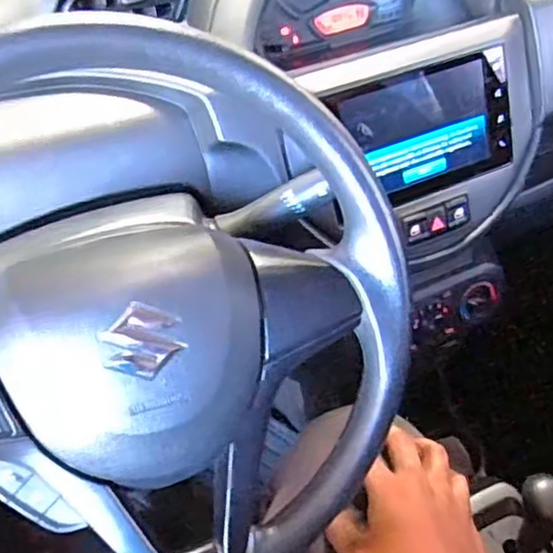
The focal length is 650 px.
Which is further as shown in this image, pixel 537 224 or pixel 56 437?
pixel 537 224

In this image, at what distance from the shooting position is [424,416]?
2.951 feet

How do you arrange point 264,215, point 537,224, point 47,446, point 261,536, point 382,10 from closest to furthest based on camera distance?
1. point 47,446
2. point 261,536
3. point 264,215
4. point 382,10
5. point 537,224

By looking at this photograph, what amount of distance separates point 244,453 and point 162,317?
11.2 cm

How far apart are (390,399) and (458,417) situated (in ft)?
1.62

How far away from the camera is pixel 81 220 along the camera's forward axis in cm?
49.0

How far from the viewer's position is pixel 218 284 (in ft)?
1.34

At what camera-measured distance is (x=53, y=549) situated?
0.39 meters

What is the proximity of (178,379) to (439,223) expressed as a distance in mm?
329

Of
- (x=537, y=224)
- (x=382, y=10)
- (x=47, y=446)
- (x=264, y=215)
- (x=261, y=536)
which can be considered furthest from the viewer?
(x=537, y=224)

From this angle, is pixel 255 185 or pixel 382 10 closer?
pixel 255 185

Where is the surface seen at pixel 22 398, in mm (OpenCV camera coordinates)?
(-145, 70, 378)

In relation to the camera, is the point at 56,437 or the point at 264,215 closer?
the point at 56,437

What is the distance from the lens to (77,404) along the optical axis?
0.38 m

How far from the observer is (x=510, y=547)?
0.72m

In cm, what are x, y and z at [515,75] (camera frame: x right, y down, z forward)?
(22.6, -19.0, 61.4)

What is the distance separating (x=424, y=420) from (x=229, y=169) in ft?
1.71

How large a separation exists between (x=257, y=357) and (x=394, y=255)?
0.11 meters

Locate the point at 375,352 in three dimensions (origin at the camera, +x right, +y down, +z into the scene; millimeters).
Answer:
(69, 53, 442)

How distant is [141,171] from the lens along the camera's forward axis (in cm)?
53.6

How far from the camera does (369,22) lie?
65.4cm

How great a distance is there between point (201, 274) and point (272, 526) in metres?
0.18

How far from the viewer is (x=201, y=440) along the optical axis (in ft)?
1.33
